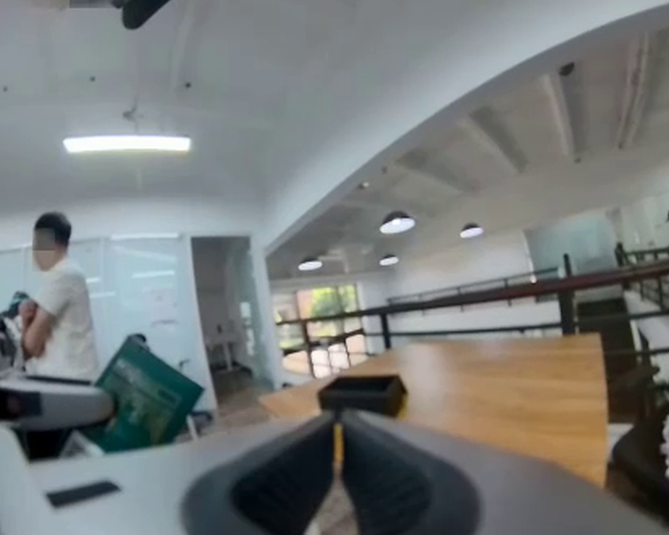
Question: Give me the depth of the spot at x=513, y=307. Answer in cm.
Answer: Around 503.0 centimeters.

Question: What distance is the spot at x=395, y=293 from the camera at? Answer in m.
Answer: Roughly 8.176 meters from the viewpoint.

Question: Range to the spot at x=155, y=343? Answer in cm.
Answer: 245.3 centimeters, roughly.

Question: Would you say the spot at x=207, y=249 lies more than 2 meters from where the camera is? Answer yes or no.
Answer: yes

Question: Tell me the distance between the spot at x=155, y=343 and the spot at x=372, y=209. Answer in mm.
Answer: About 5630 millimeters apart.

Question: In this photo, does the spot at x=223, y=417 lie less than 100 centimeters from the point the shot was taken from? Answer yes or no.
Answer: no

